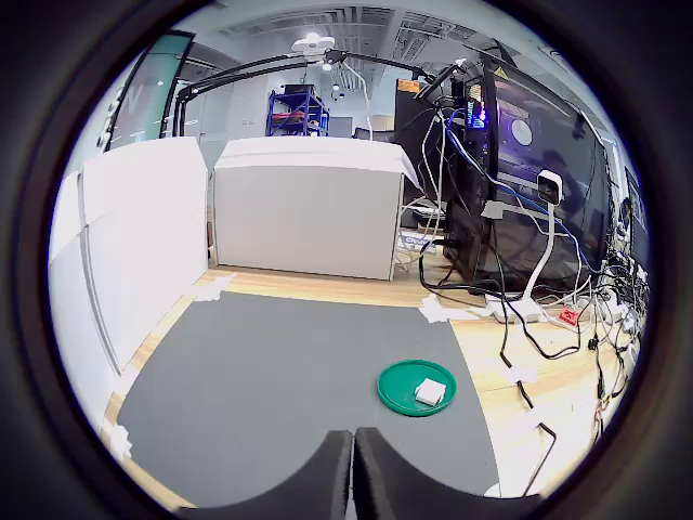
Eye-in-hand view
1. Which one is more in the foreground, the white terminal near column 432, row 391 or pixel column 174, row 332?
white terminal near column 432, row 391
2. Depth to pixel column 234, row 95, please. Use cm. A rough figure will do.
397
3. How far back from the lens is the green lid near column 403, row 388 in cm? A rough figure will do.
29
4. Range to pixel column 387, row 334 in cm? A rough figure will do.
39
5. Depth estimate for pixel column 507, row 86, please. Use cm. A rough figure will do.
35
